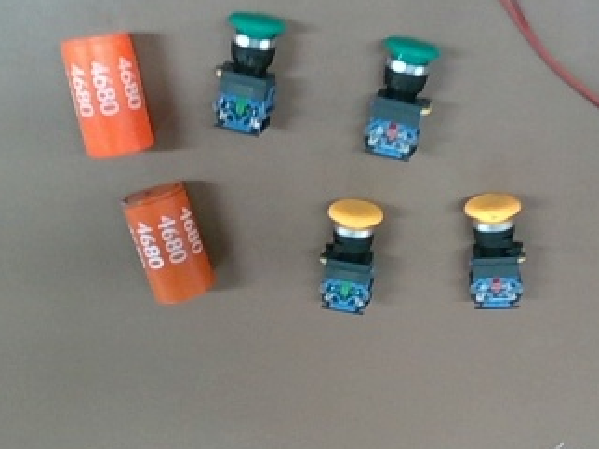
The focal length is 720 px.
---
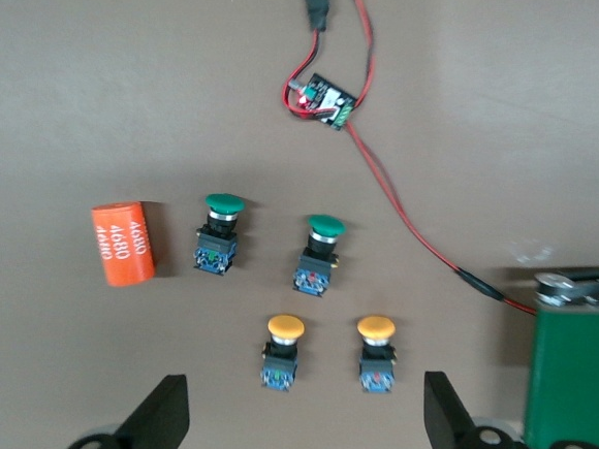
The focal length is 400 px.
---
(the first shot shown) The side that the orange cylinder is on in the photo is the left.
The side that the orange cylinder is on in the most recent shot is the left.
